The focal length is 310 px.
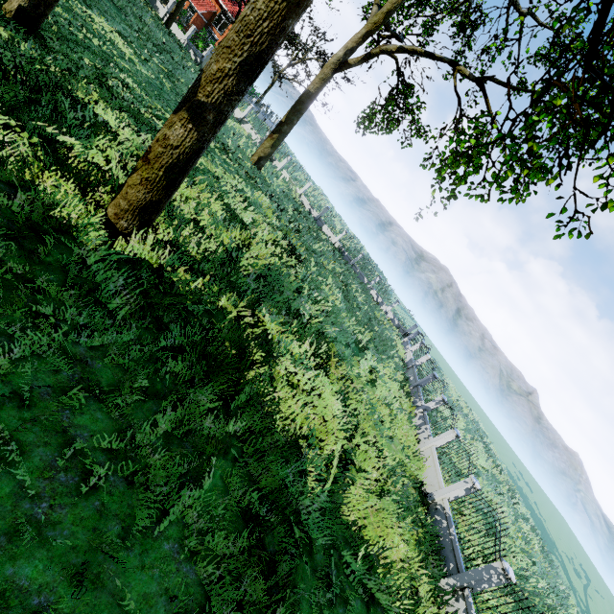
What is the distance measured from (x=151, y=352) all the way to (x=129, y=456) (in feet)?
7.05

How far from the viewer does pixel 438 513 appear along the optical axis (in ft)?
38.6

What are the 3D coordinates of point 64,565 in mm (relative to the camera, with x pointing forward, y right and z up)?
(3541, -2794, -2982)

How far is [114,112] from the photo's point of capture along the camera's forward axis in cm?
1009

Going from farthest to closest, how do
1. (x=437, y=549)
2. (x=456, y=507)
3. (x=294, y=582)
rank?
(x=456, y=507) > (x=437, y=549) > (x=294, y=582)

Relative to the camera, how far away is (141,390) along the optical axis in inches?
220

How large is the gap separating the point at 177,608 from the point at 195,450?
6.94ft

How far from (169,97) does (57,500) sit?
2076cm

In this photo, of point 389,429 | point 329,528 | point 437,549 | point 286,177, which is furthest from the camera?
point 286,177

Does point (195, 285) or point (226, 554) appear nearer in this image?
point (226, 554)

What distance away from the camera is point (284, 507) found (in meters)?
6.61

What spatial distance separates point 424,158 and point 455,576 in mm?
24961

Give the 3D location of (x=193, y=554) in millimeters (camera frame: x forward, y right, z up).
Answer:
(4617, -1710, -3730)

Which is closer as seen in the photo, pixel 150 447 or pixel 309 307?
pixel 150 447

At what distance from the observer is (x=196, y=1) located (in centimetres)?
4119

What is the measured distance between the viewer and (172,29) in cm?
3166

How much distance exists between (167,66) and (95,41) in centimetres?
957

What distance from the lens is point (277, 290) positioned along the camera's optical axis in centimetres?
1209

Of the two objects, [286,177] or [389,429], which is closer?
[389,429]

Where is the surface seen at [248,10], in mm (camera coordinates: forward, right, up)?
(5172, -978, 5002)

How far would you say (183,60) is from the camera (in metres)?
26.2

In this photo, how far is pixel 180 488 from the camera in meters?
5.11

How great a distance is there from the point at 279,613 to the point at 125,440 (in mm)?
3918
